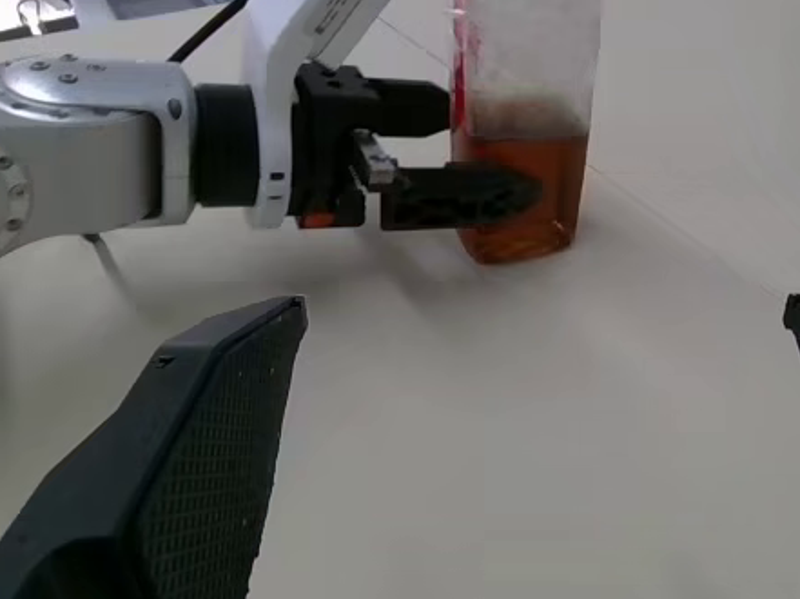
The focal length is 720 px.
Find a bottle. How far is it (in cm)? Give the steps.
Position in the image: (521, 89)
Endpoints: (454, 68), (595, 71)
Apparent size = sqrt((595 - 454)**2 + (71 - 68)**2) = 141 px
Actual size ~ 5.8 cm
Distance from the camera = focal length * actual size / apparent size = 720 * 5.8 / 141 = 29.6 cm
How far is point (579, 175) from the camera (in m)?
0.318
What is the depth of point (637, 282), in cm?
32.1
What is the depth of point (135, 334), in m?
0.289
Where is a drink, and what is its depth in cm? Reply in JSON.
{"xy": [556, 187], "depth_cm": 31.1}
